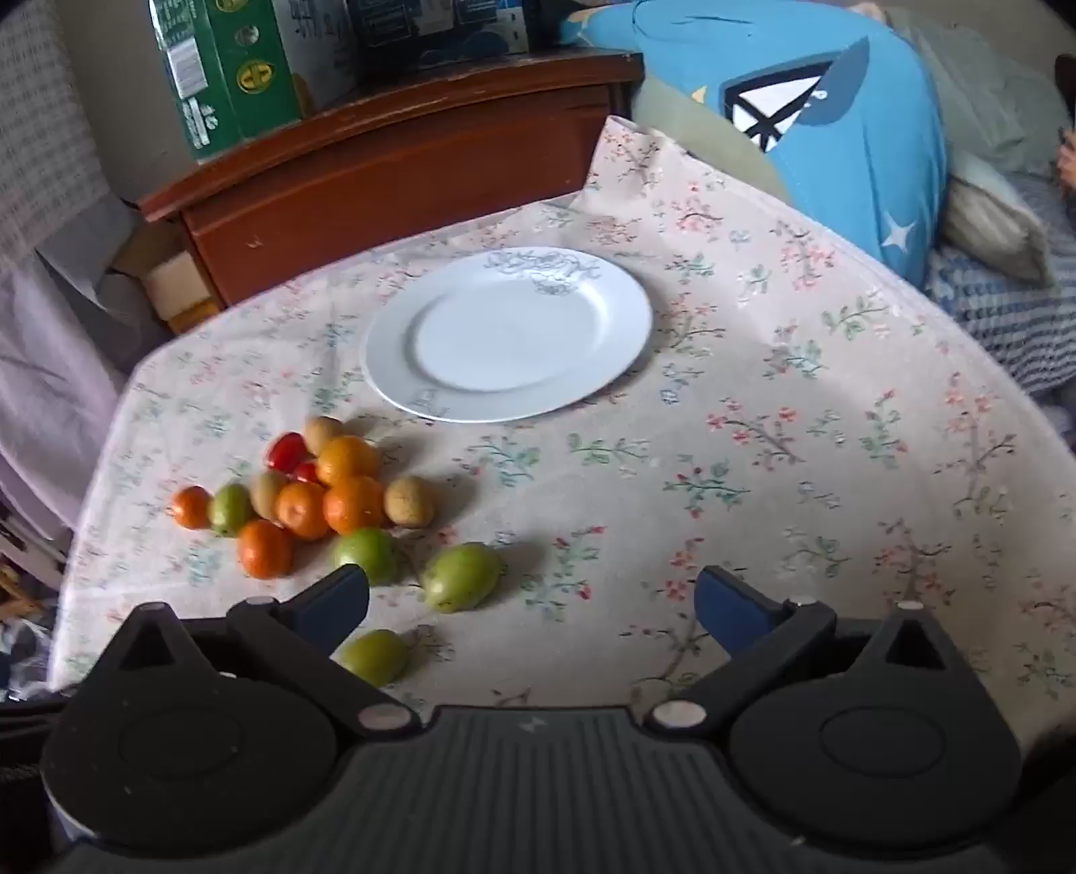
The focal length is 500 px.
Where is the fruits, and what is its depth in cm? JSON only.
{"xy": [316, 500], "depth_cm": 24.9}
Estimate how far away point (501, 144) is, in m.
0.41
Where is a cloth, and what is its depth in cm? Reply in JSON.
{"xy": [774, 471], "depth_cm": 24.4}
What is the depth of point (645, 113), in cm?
39.3
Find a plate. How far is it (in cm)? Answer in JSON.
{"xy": [404, 390], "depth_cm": 30.8}
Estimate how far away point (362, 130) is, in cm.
34.9
